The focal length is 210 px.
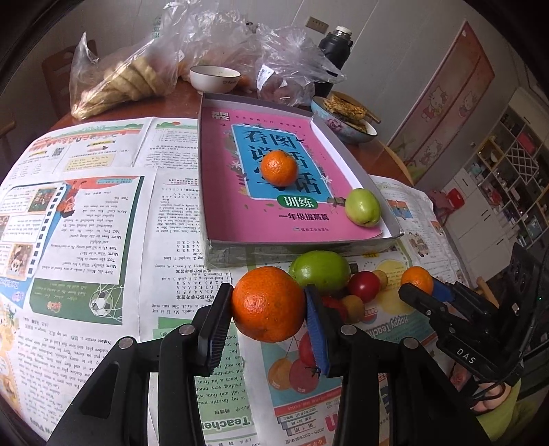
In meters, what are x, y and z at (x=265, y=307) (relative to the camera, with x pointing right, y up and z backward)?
(-0.003, -0.035, -0.097)

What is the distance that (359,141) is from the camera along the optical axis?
1.401 feet

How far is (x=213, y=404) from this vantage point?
106 millimetres

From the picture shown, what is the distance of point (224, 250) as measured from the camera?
0.480 ft

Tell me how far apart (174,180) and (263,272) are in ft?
0.53

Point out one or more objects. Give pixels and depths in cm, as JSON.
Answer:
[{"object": "orange", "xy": [268, 304], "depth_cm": 9.8}]

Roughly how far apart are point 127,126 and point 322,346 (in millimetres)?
367

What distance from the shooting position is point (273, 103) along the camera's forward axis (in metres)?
0.34

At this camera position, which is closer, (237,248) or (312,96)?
(237,248)

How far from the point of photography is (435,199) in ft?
6.92

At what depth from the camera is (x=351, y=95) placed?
110.2 cm

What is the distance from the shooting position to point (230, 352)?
0.13 meters

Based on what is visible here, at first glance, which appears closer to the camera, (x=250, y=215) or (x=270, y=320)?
(x=270, y=320)

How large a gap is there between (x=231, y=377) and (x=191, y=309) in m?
0.06

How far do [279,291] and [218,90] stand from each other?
0.43 meters

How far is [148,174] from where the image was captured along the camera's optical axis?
20.2cm

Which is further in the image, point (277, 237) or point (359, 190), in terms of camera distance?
point (359, 190)

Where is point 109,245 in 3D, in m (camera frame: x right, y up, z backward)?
(-0.139, -0.010, -0.145)
